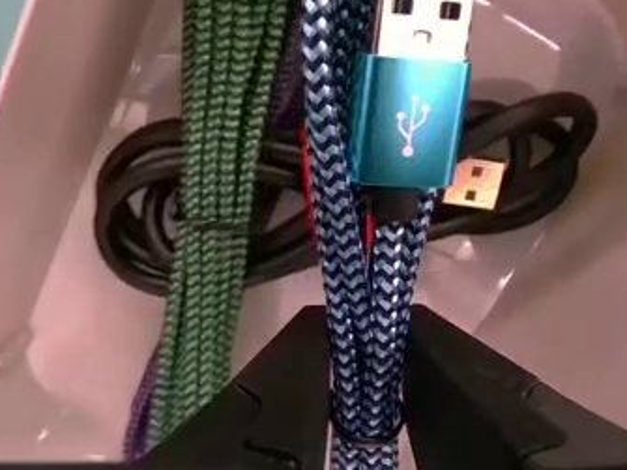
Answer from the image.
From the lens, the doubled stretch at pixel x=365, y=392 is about 9.5 centimeters away.
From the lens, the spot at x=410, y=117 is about 8.5 centimeters away.
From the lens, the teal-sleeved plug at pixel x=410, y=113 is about 8.5 centimeters away.
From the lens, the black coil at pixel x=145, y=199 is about 14.8 centimeters away.
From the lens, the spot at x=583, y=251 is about 15.1 centimeters away.
